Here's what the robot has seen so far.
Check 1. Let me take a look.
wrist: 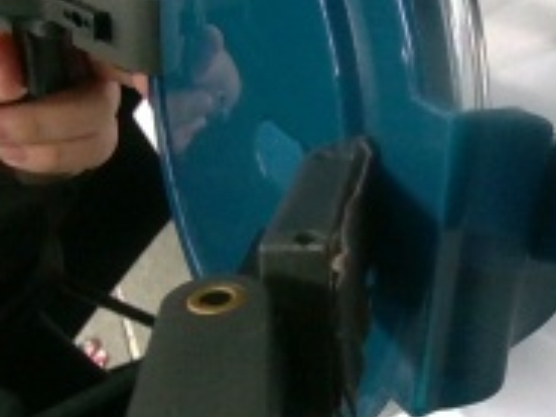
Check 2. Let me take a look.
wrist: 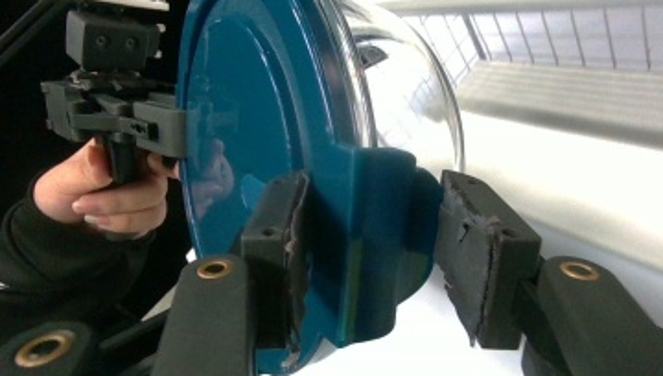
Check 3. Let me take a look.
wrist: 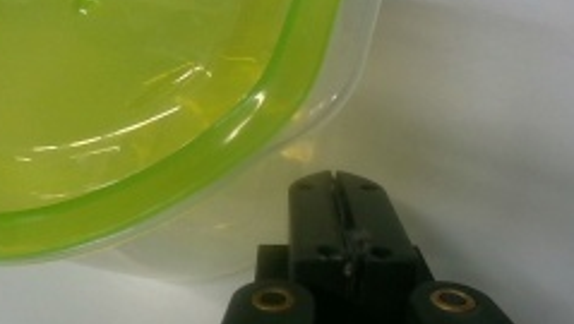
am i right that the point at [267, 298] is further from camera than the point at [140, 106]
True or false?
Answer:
False
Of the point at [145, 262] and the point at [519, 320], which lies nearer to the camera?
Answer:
The point at [519, 320], it seems.
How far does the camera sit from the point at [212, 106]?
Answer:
I'd say 14.4 cm.
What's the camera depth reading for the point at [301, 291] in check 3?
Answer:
7.3 cm from the camera.
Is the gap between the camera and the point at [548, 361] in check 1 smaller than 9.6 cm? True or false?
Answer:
False
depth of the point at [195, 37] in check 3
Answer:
16.6 cm.
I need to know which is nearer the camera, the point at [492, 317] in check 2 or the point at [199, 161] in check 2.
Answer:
Looks like the point at [492, 317] in check 2.
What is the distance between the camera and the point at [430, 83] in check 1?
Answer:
Maybe 7.8 cm.
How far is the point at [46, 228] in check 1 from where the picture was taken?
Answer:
I'd estimate 39.4 cm.
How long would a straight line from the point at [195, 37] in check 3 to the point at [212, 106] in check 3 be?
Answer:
About 3.3 cm.
